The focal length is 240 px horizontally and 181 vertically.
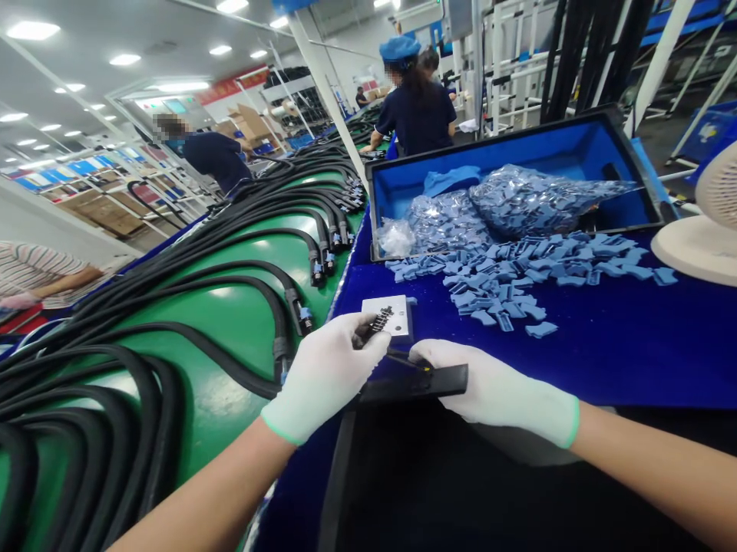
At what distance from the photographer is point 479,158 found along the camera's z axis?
2.248 feet

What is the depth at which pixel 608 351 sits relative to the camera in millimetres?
321

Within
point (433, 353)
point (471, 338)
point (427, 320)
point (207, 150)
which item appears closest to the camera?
point (433, 353)

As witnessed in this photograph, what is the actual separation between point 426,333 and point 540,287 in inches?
9.46

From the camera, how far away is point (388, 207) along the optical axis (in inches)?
32.58

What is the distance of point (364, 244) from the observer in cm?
77.2

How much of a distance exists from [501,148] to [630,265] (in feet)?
1.772

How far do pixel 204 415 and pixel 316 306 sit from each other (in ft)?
1.181

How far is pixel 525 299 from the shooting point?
403mm

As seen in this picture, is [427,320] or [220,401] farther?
[220,401]

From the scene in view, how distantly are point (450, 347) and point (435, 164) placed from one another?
727mm

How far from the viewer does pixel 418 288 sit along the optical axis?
1.718ft

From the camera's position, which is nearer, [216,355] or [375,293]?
[375,293]

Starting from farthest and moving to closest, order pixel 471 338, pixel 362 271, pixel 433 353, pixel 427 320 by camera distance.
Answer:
pixel 362 271 → pixel 427 320 → pixel 471 338 → pixel 433 353

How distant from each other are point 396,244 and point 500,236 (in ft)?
0.991

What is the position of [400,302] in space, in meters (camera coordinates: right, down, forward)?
(0.060, 0.065, 0.445)

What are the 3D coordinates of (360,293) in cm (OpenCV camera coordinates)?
(-1.8, 5.6, 58.0)

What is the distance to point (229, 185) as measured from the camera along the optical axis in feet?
7.365

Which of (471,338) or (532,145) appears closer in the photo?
(471,338)

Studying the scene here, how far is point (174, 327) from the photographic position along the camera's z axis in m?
0.788

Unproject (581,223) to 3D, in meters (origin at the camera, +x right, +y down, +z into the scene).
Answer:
(0.547, -0.180, 0.577)

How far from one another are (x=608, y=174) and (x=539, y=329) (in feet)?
1.912

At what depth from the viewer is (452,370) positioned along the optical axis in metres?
0.233
